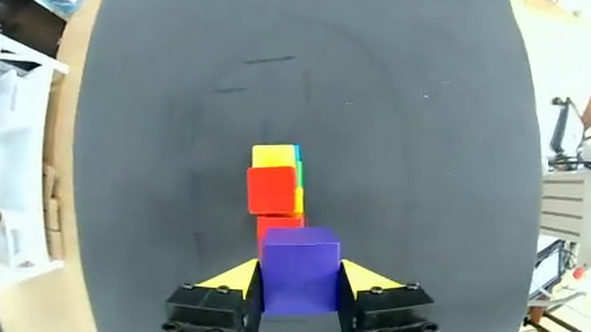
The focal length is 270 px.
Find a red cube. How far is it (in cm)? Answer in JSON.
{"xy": [273, 186], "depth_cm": 17.2}
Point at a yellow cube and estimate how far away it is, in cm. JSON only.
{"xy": [273, 154], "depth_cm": 20.4}
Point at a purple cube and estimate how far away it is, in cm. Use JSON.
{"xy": [301, 257], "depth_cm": 9.6}
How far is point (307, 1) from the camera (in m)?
0.30
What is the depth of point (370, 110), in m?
0.29
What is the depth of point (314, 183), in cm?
28.9
